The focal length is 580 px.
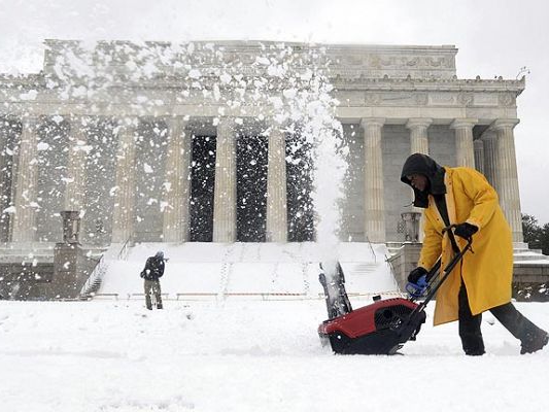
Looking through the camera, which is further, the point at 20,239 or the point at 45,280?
the point at 20,239

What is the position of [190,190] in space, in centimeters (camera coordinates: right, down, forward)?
(-535, -101, 3685)

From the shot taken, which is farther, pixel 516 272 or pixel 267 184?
pixel 267 184

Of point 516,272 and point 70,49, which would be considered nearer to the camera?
point 516,272

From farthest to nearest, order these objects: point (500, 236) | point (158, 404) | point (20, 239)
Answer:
point (20, 239) → point (500, 236) → point (158, 404)

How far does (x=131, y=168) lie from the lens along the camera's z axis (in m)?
34.4

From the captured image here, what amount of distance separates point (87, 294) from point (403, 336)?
1673cm

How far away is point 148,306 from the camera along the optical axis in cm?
1351

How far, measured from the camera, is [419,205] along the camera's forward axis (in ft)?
17.7

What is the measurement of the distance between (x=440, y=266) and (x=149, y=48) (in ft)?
114

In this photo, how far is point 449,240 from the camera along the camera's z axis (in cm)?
533

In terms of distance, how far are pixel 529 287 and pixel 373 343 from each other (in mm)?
15163

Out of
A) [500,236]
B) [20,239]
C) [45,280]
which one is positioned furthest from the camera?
[20,239]

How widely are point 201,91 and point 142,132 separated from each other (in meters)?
4.88

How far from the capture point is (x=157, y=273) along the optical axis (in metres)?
14.2

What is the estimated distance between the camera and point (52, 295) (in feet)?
63.5

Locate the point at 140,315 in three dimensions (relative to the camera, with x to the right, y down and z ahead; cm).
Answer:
(-223, 183, 968)

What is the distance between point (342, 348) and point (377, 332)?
1.21ft

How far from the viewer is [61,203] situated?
36414 mm

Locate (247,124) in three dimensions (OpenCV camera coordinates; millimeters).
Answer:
(-1635, -4986, 35560)

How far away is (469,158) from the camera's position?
35314 mm

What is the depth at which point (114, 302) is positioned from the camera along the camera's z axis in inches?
674

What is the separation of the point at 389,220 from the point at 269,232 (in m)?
8.65
